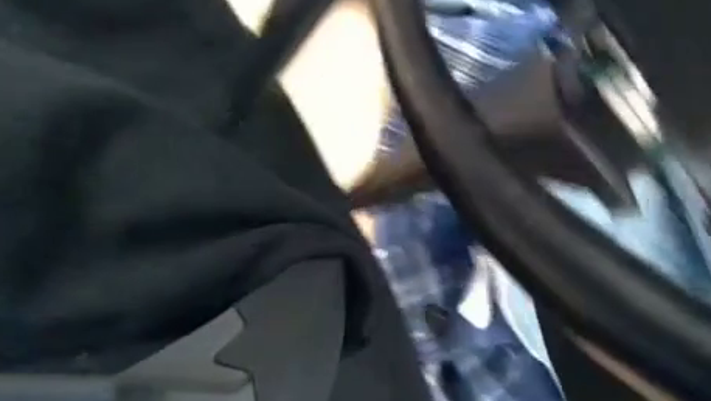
the surface at (x=466, y=300) depth from viewpoint (mm) = 200
relative depth the surface at (x=295, y=171) wrt the surface at (x=64, y=325) (mm) = 47
the surface at (x=55, y=232)–the surface at (x=132, y=153) distance (mm) = 29
the surface at (x=160, y=67) vs the surface at (x=132, y=153) depth delta (mm) = 24
